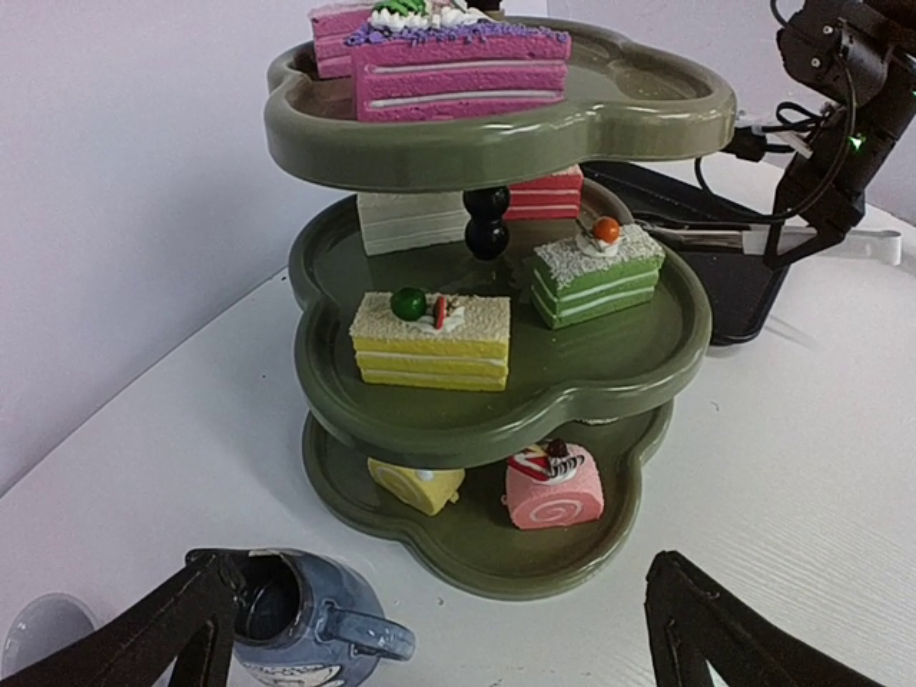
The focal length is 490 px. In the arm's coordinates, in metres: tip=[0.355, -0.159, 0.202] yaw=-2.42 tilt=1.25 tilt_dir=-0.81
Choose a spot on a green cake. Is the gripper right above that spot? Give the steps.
Green cake: at (587, 278)
Going straight down, the gripper lands at: (484, 681)
Error right in the image ≈ 0.063 m
Error up in the image ≈ 0.146 m
Image right, in the arm's axes = (cos(yaw), sin(yaw)) = (cos(-2.42), sin(-2.42)) = (-0.751, -0.661)
Image up, in the arm's axes = (-sin(yaw), cos(yaw)) = (0.661, -0.751)
Move = error right * image right + error up * image up = 0.063 * (-0.751, -0.661) + 0.146 * (0.661, -0.751) = (0.049, -0.151) m
Target = tip + move = (0.355, -0.159) + (0.049, -0.151) = (0.404, -0.310) m
Length of the move = sqrt(0.049^2 + (-0.151)^2) = 0.159 m
Lined up (within 0.02 m)? 0.159 >= 0.02, so no
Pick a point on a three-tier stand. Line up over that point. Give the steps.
Three-tier stand: at (596, 385)
Going straight down, the gripper lands at: (484, 681)
Error right in the image ≈ 0.058 m
Error up in the image ≈ 0.099 m
Image right, in the arm's axes = (cos(yaw), sin(yaw)) = (cos(-2.42), sin(-2.42)) = (-0.751, -0.661)
Image up, in the arm's axes = (-sin(yaw), cos(yaw)) = (0.661, -0.751)
Move = error right * image right + error up * image up = 0.058 * (-0.751, -0.661) + 0.099 * (0.661, -0.751) = (0.022, -0.113) m
Target = tip + move = (0.355, -0.159) + (0.022, -0.113) = (0.377, -0.272) m
Length of the move = sqrt(0.022^2 + (-0.113)^2) = 0.115 m
Lined up already (within 0.02 m)? 0.115 >= 0.02, so no
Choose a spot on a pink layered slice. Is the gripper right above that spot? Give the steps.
Pink layered slice: at (450, 79)
Going straight down, the gripper lands at: (484, 681)
Error right in the image ≈ 0.010 m (measured parallel to the ground, though from here the point appears left of the landing spot)
Error up in the image ≈ 0.125 m
Image right, in the arm's axes = (cos(yaw), sin(yaw)) = (cos(-2.42), sin(-2.42)) = (-0.751, -0.661)
Image up, in the arm's axes = (-sin(yaw), cos(yaw)) = (0.661, -0.751)
Move = error right * image right + error up * image up = 0.010 * (-0.751, -0.661) + 0.125 * (0.661, -0.751) = (0.075, -0.100) m
Target = tip + move = (0.355, -0.159) + (0.075, -0.100) = (0.430, -0.259) m
Length of the move = sqrt(0.075^2 + (-0.100)^2) = 0.125 m
Lined up (within 0.02 m)? 0.125 >= 0.02, so no
